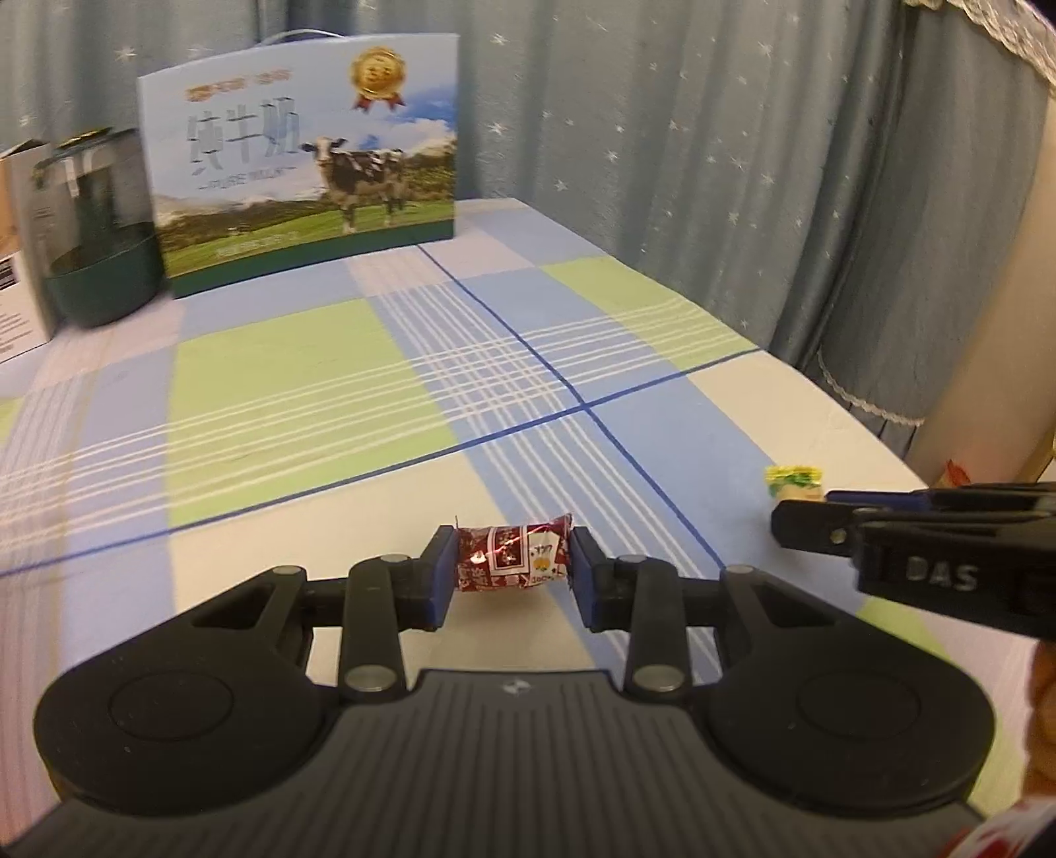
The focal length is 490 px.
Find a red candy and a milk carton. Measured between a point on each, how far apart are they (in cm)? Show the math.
Red candy: at (514, 553), depth ≈ 14.5 cm
Milk carton: at (301, 158), depth ≈ 34.1 cm
Gap in the image plane ≈ 31.2 cm
Depth gap = 34.1 - 14.5 = 19.6 cm
Total distance = √(gap in the image plane² + depth gap²) = √(31.2² + 19.6²) = 36.8 cm
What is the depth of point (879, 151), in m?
0.809
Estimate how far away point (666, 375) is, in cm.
29.8
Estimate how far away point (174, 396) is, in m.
0.250
